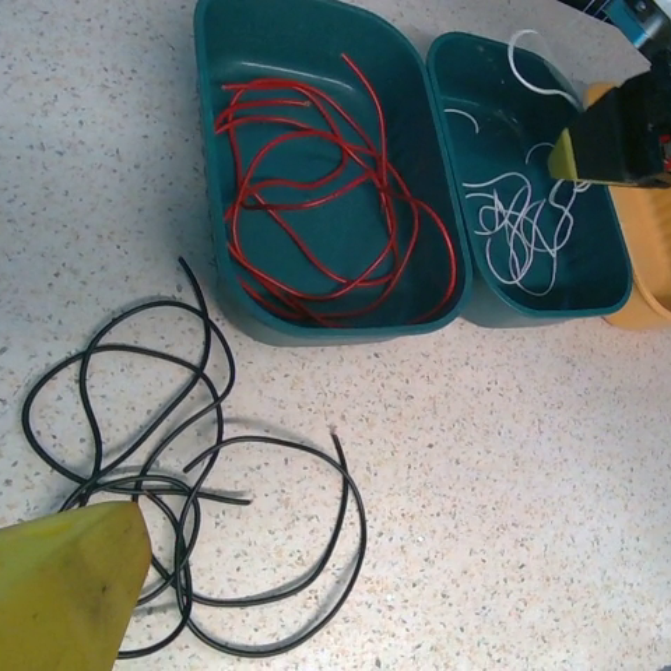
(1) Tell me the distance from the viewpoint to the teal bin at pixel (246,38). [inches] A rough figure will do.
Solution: Estimated at 15 inches.
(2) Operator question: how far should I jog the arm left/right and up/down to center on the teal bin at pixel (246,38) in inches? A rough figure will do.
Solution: Roughly 5 inches to the left and 3 inches up.
